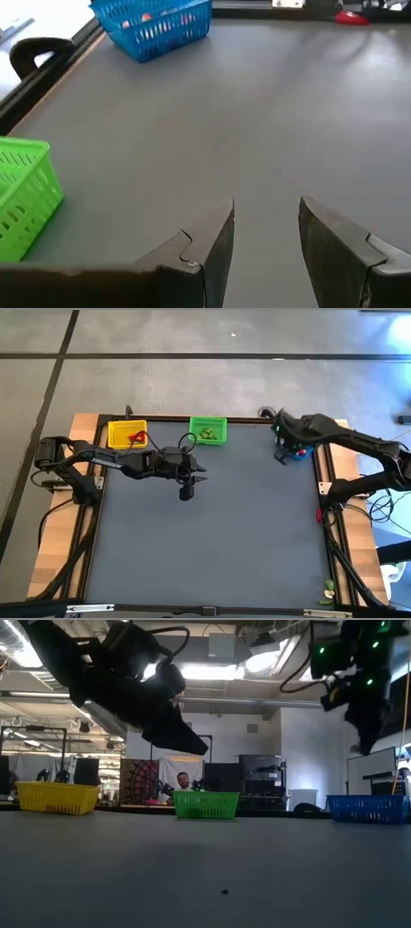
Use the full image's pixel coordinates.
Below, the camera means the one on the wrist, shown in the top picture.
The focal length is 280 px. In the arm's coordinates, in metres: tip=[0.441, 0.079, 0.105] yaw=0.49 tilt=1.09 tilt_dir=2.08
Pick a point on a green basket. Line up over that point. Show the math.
Green basket: at (2, 201)
Where the gripper would land: (265, 297)
Error right in the picture ~ -0.171 m
Error up in the picture ~ 0.043 m
Picture right, in the arm's axes = (cos(yaw), sin(yaw)) = (cos(0.49), sin(0.49)) = (0.882, 0.471)
Picture up, in the arm's axes = (-sin(yaw), cos(yaw)) = (-0.471, 0.882)
Move = error right * picture right + error up * picture up = -0.171 * (0.882, 0.471) + 0.043 * (-0.471, 0.882) = (-0.171, -0.043) m
New position = tip + move = (0.441, 0.079) + (-0.171, -0.043) = (0.270, 0.036) m
Distance to move = sqrt((-0.171)**2 + (-0.043)**2) = 0.176 m
Lined up before the move (within 0.02 m)? 0.176 >= 0.02, so no
